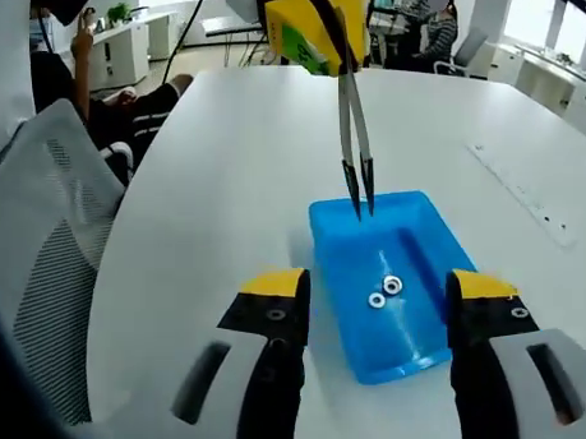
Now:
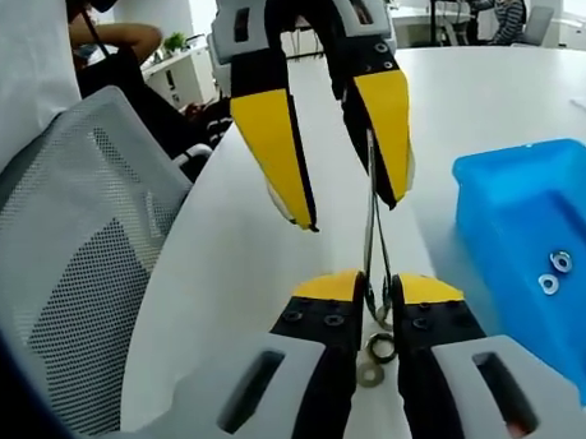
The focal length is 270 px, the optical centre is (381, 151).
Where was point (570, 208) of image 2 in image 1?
[413, 244]
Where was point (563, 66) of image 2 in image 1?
[467, 102]
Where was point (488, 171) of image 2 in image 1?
[338, 213]
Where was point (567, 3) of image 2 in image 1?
[508, 27]
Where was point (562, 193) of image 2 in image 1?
[410, 230]
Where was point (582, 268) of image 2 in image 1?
[410, 292]
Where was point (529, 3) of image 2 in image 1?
[467, 24]
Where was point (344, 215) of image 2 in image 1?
[237, 230]
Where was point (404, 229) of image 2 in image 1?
[277, 245]
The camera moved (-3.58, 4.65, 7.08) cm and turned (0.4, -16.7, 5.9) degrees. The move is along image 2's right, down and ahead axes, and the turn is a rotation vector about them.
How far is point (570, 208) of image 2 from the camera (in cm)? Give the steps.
In image 1: (413, 244)
Lens distortion: too large to triangulate
Depth by eye: about 18.3 cm
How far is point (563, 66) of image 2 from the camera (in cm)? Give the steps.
In image 1: (467, 102)
Lens distortion: too large to triangulate
Depth by eye: about 57.4 cm
